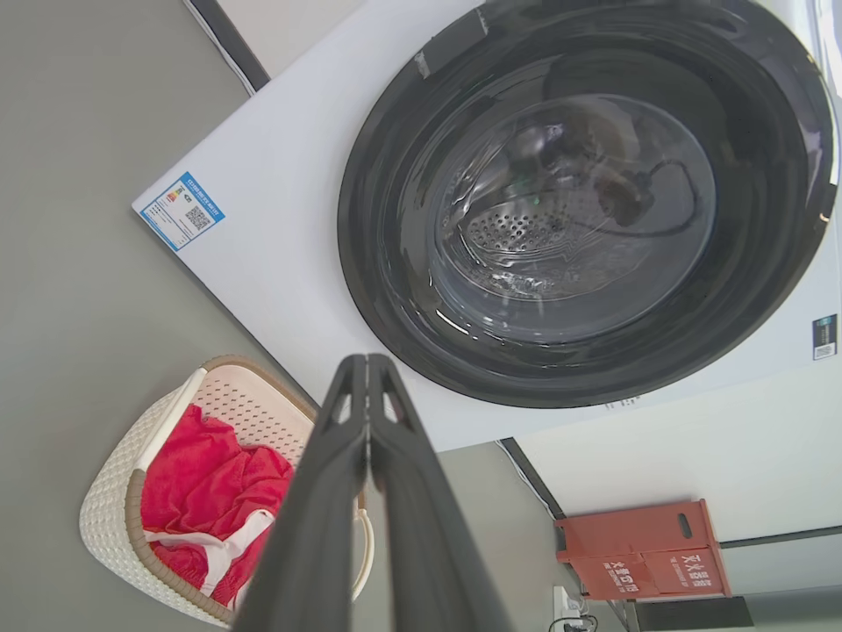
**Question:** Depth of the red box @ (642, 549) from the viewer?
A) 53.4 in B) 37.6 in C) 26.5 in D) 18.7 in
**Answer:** A

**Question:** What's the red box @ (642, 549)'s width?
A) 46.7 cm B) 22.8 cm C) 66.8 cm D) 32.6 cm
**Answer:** D

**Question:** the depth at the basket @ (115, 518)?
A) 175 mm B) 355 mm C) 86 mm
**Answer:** B

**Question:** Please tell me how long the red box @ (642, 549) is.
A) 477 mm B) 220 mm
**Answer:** A

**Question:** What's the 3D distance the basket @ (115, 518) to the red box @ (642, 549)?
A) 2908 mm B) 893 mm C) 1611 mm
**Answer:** C

